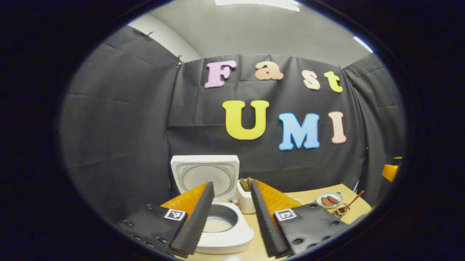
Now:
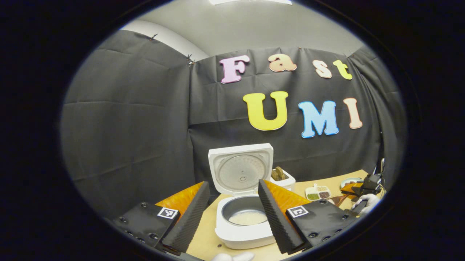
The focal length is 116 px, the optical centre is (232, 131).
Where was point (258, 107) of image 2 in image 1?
[236, 115]
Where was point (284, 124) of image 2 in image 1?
[262, 134]
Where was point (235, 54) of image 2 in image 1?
[223, 58]
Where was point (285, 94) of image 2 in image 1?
[266, 104]
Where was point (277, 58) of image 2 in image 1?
[265, 65]
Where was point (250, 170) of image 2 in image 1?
[215, 180]
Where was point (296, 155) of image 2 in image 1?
[271, 166]
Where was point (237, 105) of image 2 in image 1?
[216, 111]
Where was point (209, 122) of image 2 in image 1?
[187, 126]
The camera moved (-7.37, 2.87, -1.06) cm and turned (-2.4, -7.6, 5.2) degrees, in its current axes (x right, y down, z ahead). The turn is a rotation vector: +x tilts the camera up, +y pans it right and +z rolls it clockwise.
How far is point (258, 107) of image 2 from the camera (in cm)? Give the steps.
Match in image 1: (236, 115)
Lens distortion: small
Corrected for the turn = (236, 115) rotated by (2.4, 7.6, -5.2) degrees = (250, 109)
Shift in x = 250 - 258 = -8 px, too small to triangulate
Depth by eye ≈ 91.7 cm
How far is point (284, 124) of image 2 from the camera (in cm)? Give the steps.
Match in image 1: (262, 134)
Lens distortion: small
Corrected for the turn = (262, 134) rotated by (2.4, 7.6, -5.2) degrees = (279, 126)
Shift in x = 279 - 284 = -5 px, too small to triangulate
Depth by eye ≈ 86.2 cm
